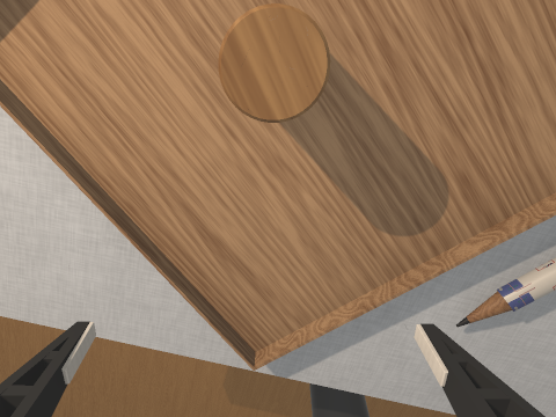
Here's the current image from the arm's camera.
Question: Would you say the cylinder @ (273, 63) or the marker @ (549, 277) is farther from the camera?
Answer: Probably the marker.

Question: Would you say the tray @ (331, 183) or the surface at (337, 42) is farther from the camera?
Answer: Probably the tray @ (331, 183).

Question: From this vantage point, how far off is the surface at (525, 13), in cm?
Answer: 21.4 cm, roughly.

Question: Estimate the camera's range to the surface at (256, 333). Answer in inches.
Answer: It's roughly 11.9 in from the lens.

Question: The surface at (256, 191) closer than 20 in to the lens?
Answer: Yes.

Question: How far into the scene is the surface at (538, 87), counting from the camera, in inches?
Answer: The surface at (538, 87) sits about 9.0 in away.

